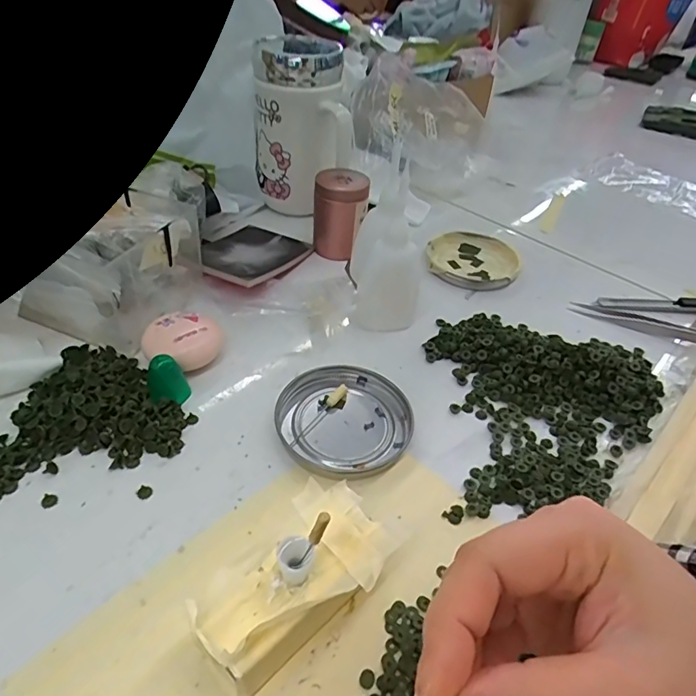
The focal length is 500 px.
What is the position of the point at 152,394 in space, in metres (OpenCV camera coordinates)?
(-0.114, 0.027, 0.296)

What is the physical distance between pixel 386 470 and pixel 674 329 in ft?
0.852

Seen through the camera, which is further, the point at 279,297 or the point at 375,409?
the point at 279,297

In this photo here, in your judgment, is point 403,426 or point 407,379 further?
point 407,379

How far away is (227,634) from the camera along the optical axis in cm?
18.5

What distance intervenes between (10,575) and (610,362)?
1.160 ft

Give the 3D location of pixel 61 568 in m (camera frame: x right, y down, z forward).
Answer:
(-0.129, 0.100, 0.228)

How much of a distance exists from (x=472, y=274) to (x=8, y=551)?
14.33 inches

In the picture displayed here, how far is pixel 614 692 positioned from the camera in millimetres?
142

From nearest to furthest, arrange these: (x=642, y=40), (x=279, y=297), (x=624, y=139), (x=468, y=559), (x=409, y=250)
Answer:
(x=468, y=559) → (x=409, y=250) → (x=279, y=297) → (x=624, y=139) → (x=642, y=40)

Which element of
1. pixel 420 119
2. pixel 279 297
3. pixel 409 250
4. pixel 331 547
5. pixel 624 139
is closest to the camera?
pixel 331 547

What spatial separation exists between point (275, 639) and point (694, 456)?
255 mm

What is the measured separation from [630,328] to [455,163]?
271mm

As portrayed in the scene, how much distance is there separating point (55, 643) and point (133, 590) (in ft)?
0.109

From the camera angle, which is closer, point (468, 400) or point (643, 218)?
point (468, 400)

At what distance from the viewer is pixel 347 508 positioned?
224 millimetres

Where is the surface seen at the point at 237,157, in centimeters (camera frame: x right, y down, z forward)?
(-10.3, -17.9, 47.3)

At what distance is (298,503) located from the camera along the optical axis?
0.225 metres

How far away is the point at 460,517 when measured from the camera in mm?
261

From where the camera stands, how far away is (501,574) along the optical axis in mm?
155

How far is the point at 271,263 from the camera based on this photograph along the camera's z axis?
1.299 ft

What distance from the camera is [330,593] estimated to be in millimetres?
198

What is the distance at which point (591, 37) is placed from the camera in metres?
1.116
